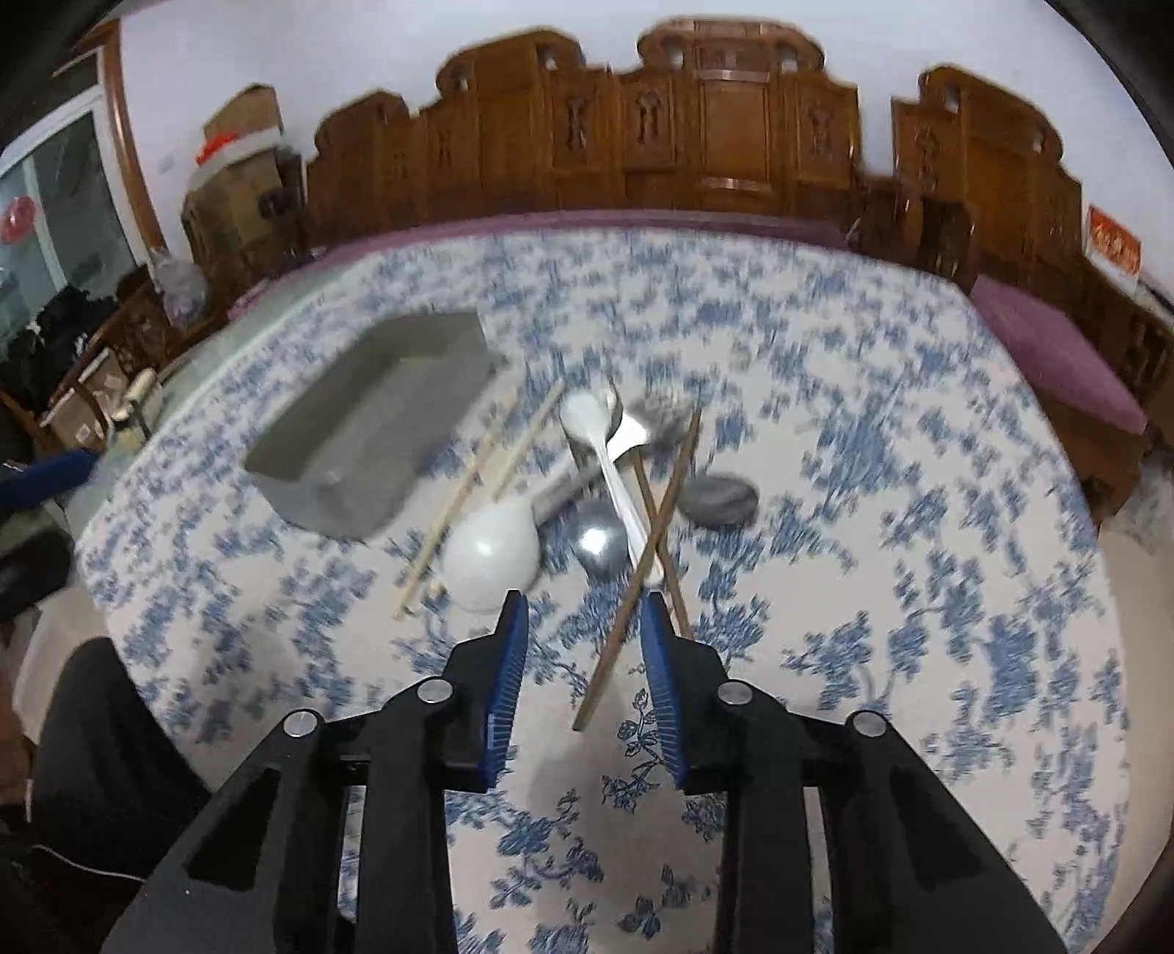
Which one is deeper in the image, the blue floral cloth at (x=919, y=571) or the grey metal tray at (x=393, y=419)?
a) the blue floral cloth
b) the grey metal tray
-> b
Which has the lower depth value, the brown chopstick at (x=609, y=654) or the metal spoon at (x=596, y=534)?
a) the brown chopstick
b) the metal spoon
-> a
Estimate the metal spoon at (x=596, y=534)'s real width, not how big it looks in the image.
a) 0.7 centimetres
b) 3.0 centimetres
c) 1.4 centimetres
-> b
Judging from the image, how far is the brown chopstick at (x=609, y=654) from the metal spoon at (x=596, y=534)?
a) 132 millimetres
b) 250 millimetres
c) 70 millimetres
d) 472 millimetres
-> c
